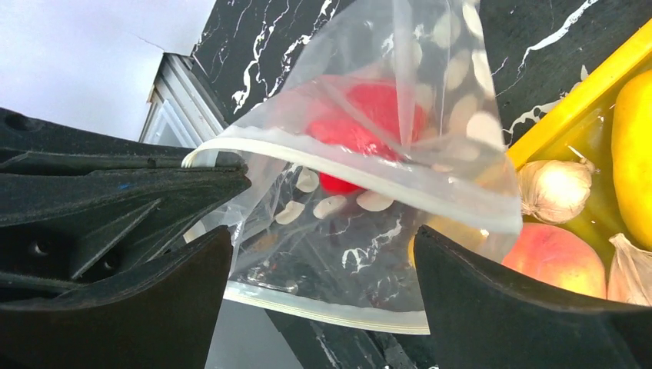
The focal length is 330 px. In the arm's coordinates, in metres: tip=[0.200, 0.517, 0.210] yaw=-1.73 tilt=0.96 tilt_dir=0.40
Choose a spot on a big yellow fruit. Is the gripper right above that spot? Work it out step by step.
Big yellow fruit: pixel (632, 113)
Going straight down, the gripper lands at: (441, 189)
Error right in the picture: about 0.120 m
Error up in the picture: about 0.055 m
Picture right, in the arm's axes = (cos(yaw), sin(yaw)) = (cos(-1.73), sin(-1.73)) = (-0.159, -0.987)
Picture up, in the arm's axes = (-sin(yaw), cos(yaw)) = (0.987, -0.159)
Move = error right * picture right + error up * picture up = 0.120 * (-0.159, -0.987) + 0.055 * (0.987, -0.159) = (0.035, -0.127) m
Goal = tip + move = (0.200, 0.517) + (0.035, -0.127) = (0.235, 0.390) m
Distance to move = sqrt(0.035^2 + (-0.127)^2) = 0.132 m
Lined up (within 0.02 m)? 0.132 >= 0.02, so no
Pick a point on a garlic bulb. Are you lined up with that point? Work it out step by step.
Garlic bulb: pixel (553, 180)
Going straight down, the gripper lands at: (441, 189)
Error right in the picture: about 0.086 m
Error up in the picture: about 0.016 m
Picture right, in the arm's axes = (cos(yaw), sin(yaw)) = (cos(-1.73), sin(-1.73)) = (-0.159, -0.987)
Picture up, in the arm's axes = (-sin(yaw), cos(yaw)) = (0.987, -0.159)
Move = error right * picture right + error up * picture up = 0.086 * (-0.159, -0.987) + 0.016 * (0.987, -0.159) = (0.002, -0.087) m
Goal = tip + move = (0.200, 0.517) + (0.002, -0.087) = (0.202, 0.430) m
Distance to move = sqrt(0.002^2 + (-0.087)^2) = 0.087 m
Lined up (within 0.02 m)? 0.087 >= 0.02, so no
